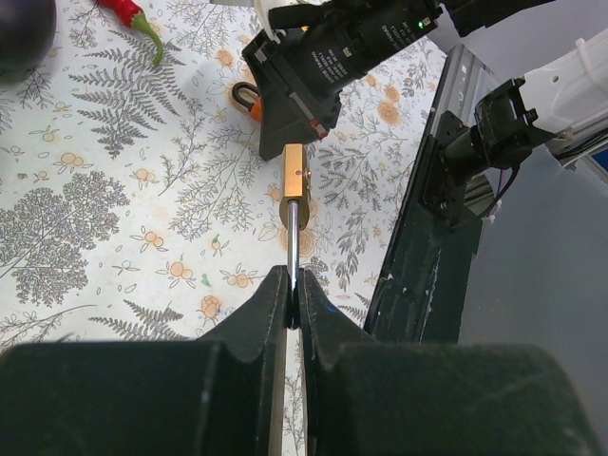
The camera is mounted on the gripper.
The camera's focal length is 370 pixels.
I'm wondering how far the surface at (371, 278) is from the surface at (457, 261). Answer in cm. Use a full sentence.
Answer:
Measured in 3D, the distance from the surface at (457, 261) to the surface at (371, 278) is 15.1 centimetres.
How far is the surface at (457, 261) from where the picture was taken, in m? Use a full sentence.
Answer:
The surface at (457, 261) has a depth from the camera of 0.498 metres.
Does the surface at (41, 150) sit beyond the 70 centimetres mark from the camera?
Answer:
no
